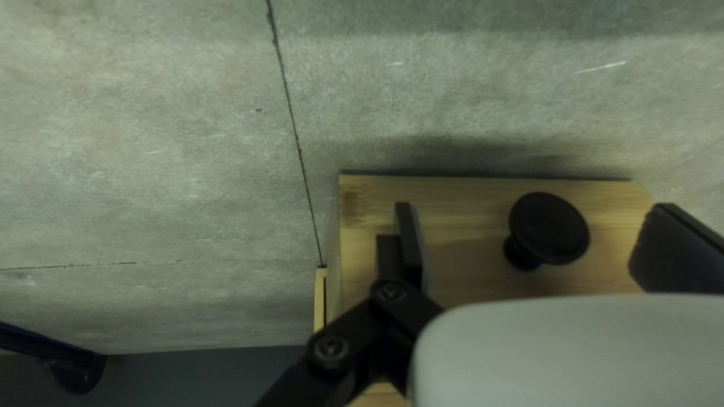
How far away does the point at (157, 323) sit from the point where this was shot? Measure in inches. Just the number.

15.9

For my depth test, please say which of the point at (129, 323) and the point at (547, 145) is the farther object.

point at (129, 323)

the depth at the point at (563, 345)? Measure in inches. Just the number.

2.8

